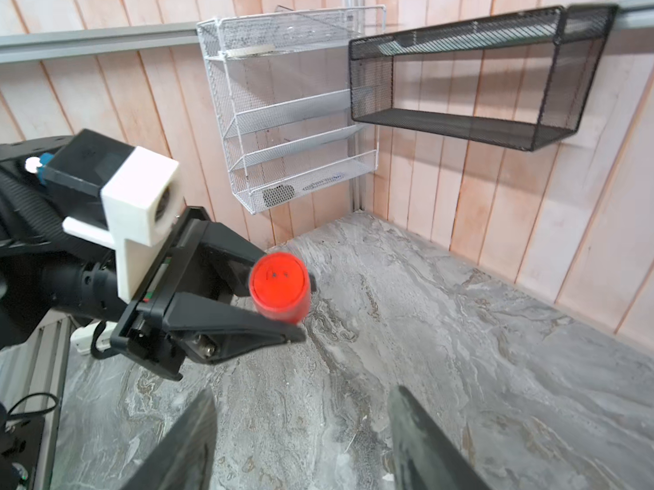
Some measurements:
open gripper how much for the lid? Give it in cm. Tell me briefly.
3.4 cm, roughly.

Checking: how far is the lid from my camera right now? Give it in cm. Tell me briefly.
The camera is 15.9 cm from the lid.

